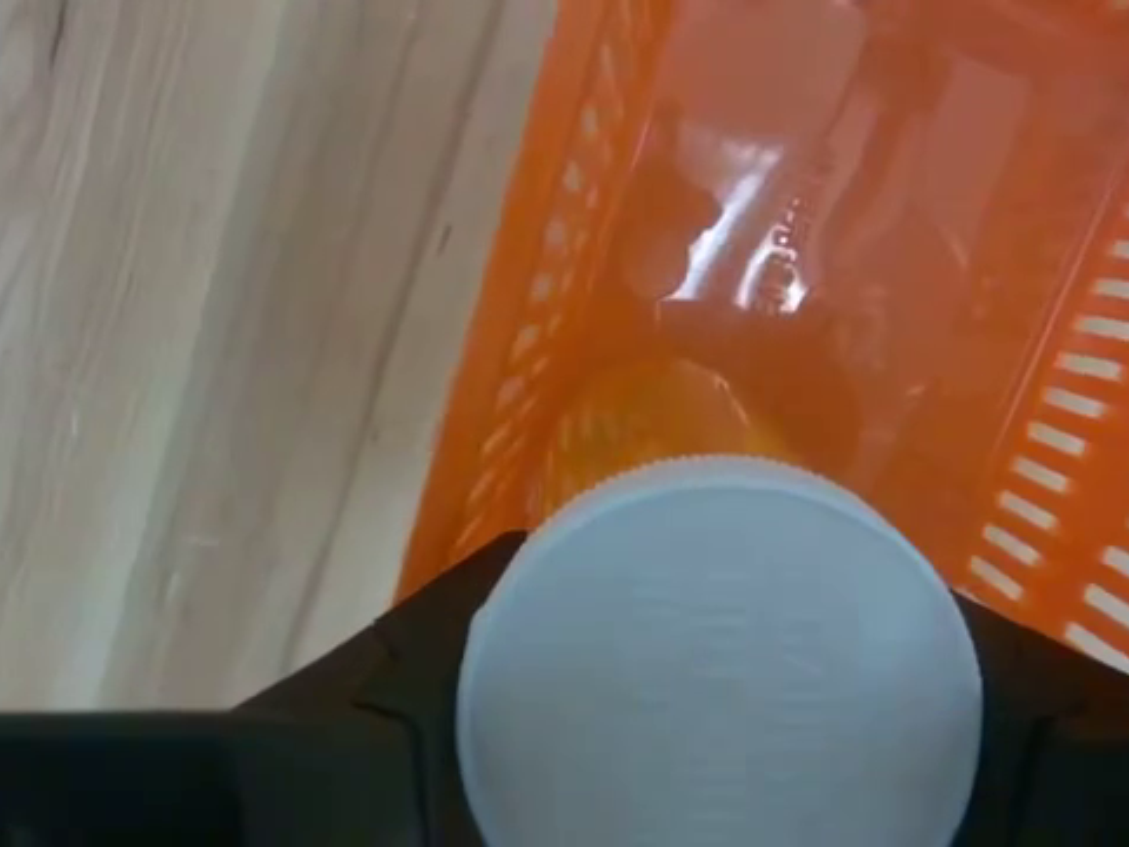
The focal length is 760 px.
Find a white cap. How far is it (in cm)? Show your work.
Location: (723, 681)
Endpoints: (466, 651), (972, 651)
Size in pixels = 972 - 466 = 506 px
Real size ~ 4.3 cm
Distance from the camera = focal length * real size / size in pixels = 760 * 4.3 / 506 = 6.5 cm
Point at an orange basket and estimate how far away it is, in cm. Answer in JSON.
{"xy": [963, 215], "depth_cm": 13.8}
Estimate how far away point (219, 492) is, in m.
0.145
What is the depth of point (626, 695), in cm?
6.4
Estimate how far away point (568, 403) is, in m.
0.140
